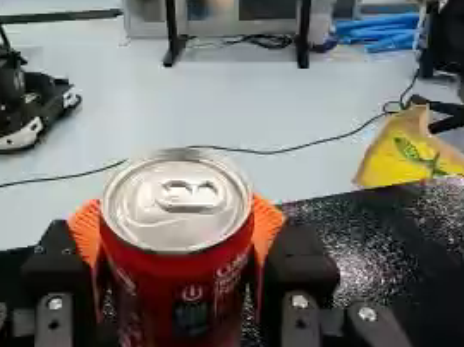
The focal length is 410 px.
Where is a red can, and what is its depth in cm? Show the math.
Pixel: (176, 206)
Opposite edges: (114, 276), (243, 276)
Span in the image = 243 − 114 = 129 px
Actual span ≈ 4.7 cm
Distance = focal length × actual span ÷ span in the image = 410 × 4.7 ÷ 129 = 14.9 cm
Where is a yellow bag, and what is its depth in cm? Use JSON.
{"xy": [404, 152], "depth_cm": 142.6}
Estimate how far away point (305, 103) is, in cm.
221.5
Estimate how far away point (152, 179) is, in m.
0.161
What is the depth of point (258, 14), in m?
2.933
